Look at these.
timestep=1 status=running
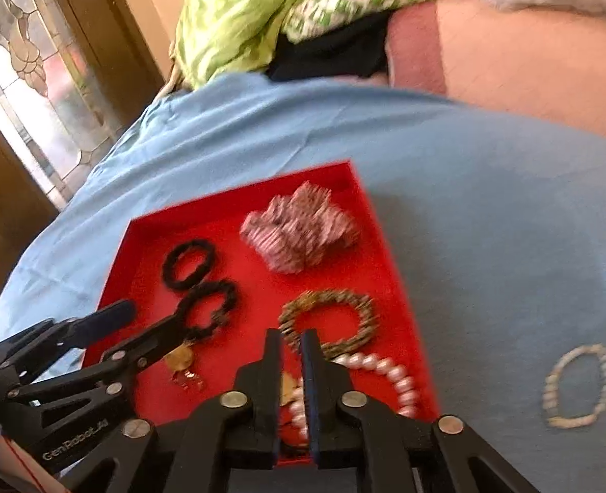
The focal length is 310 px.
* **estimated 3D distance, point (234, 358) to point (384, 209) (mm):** 179
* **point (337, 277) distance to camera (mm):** 232
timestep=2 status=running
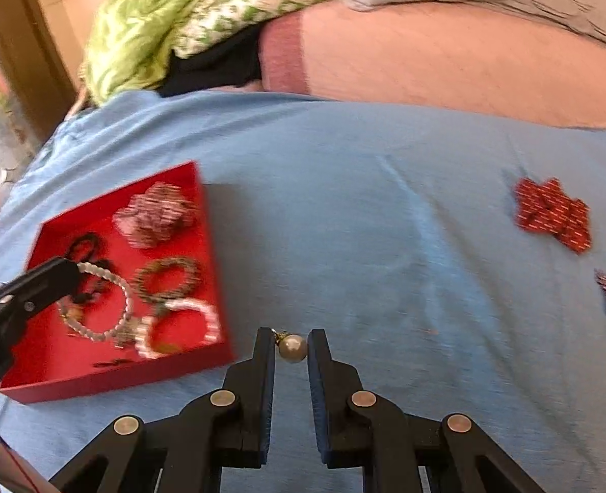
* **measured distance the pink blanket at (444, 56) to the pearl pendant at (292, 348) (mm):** 518
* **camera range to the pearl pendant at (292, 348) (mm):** 116
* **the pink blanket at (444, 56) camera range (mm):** 409
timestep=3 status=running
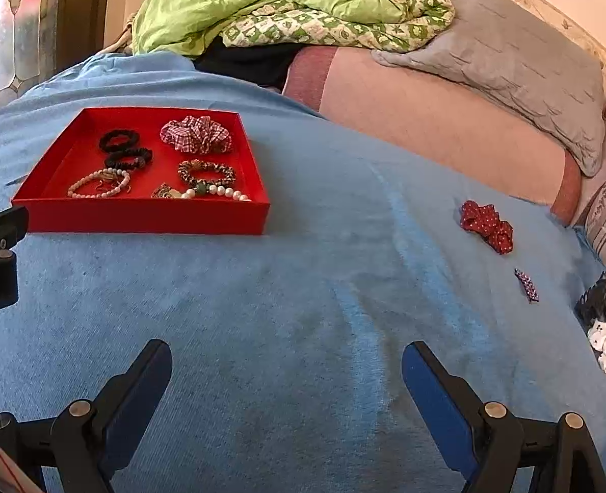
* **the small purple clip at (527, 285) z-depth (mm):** 330
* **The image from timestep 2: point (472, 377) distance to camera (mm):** 177
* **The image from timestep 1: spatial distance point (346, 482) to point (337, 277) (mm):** 144
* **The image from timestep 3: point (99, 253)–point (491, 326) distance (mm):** 363
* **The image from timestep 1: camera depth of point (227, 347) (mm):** 211
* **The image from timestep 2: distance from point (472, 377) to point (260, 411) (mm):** 171
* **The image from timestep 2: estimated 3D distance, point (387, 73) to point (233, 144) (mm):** 286
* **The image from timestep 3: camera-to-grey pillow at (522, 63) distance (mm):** 513
